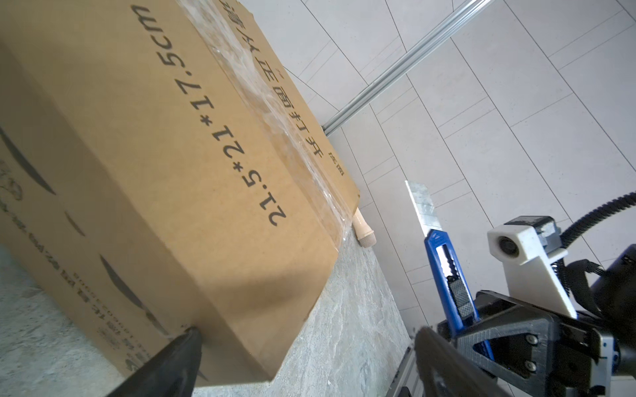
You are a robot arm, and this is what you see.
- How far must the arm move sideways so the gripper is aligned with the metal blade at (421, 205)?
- My estimate is 11.3 centimeters to the right.
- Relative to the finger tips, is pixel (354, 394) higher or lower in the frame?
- In the frame, pixel (354, 394) appears lower than the finger tips.
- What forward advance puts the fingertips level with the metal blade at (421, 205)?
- Roughly 13.1 centimeters.
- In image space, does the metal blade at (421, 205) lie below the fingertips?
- No.
